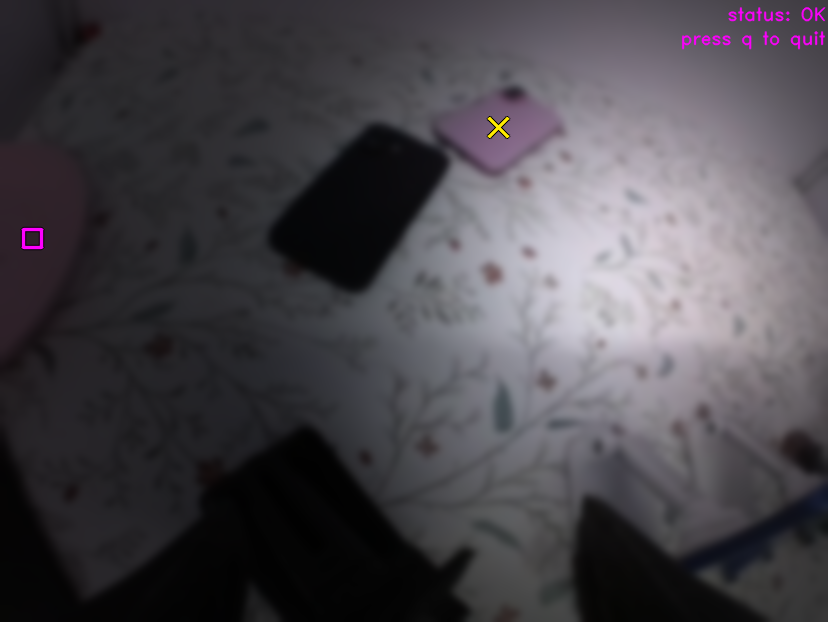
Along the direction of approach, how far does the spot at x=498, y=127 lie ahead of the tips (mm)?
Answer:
334 millimetres.
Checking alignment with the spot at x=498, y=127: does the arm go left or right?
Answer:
Right.
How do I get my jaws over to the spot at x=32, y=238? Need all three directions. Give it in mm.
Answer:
239 millimetres left, 36 millimetres up, 141 millimetres forward.
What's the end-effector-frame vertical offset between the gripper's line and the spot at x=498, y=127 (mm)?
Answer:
71 millimetres up.
